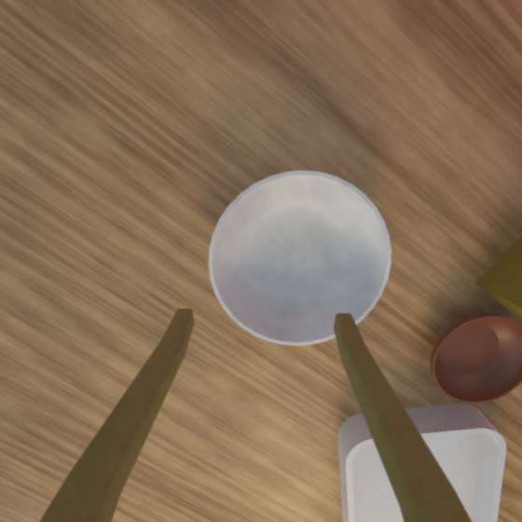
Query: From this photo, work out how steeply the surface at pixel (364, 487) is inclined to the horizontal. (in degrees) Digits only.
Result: 0
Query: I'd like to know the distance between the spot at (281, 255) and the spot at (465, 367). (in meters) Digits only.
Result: 0.21
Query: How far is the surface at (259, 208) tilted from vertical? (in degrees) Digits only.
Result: 51
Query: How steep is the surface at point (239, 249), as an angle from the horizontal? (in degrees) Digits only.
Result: 37
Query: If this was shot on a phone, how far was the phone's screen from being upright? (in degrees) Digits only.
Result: 73
